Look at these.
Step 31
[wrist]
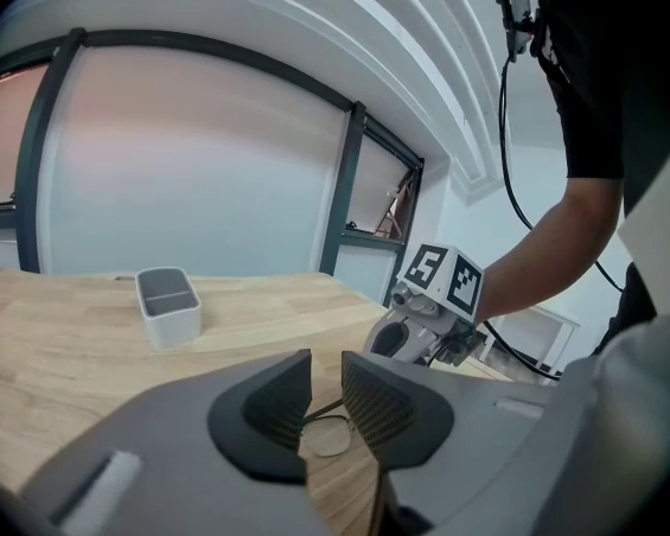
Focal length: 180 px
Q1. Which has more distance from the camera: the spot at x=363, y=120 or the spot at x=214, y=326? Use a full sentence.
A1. As for the spot at x=214, y=326 and the spot at x=363, y=120, the farther away is the spot at x=363, y=120.

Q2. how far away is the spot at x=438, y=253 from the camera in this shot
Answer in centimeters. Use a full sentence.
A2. Relative to the camera, the spot at x=438, y=253 sits at a depth of 19.1 cm.

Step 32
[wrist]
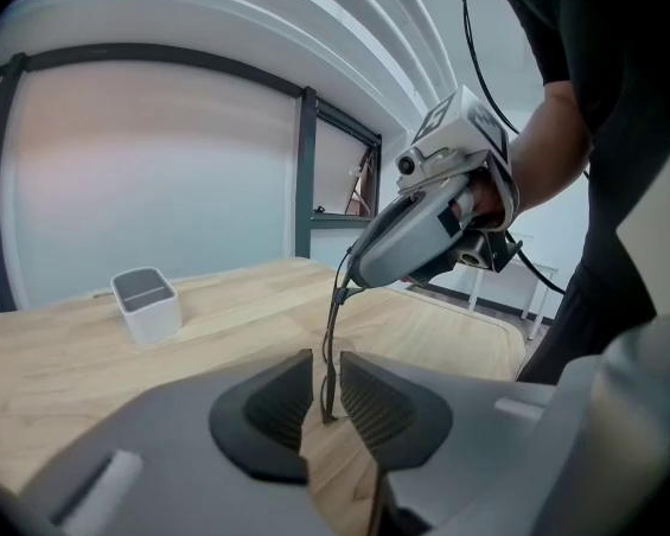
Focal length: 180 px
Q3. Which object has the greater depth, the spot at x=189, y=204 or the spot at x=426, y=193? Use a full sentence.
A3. Between the spot at x=189, y=204 and the spot at x=426, y=193, the object deeper in the scene is the spot at x=189, y=204.

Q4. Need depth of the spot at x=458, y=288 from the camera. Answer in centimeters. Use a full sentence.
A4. Measured from the camera, the spot at x=458, y=288 is 215.2 cm away.

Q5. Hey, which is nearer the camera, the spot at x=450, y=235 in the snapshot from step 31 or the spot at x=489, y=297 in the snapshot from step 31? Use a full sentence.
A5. From the camera's viewpoint, the closer of the spot at x=450, y=235 in the snapshot from step 31 and the spot at x=489, y=297 in the snapshot from step 31 is the spot at x=489, y=297 in the snapshot from step 31.

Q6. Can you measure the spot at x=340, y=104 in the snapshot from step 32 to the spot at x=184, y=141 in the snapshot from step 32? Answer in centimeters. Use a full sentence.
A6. distance from the spot at x=340, y=104 in the snapshot from step 32 to the spot at x=184, y=141 in the snapshot from step 32 is roughly 114.2 cm

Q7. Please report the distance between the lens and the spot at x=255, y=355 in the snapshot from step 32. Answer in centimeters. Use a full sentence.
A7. The estimated depth of the spot at x=255, y=355 in the snapshot from step 32 from the camera is 22.0 cm.

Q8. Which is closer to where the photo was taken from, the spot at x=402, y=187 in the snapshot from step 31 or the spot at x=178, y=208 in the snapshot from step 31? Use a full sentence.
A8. When the spot at x=402, y=187 in the snapshot from step 31 and the spot at x=178, y=208 in the snapshot from step 31 are compared by distance to the camera, the closer is the spot at x=178, y=208 in the snapshot from step 31.

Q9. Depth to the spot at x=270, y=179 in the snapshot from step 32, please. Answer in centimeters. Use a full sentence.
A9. Looking through the camera, the spot at x=270, y=179 in the snapshot from step 32 is about 98.6 cm away.

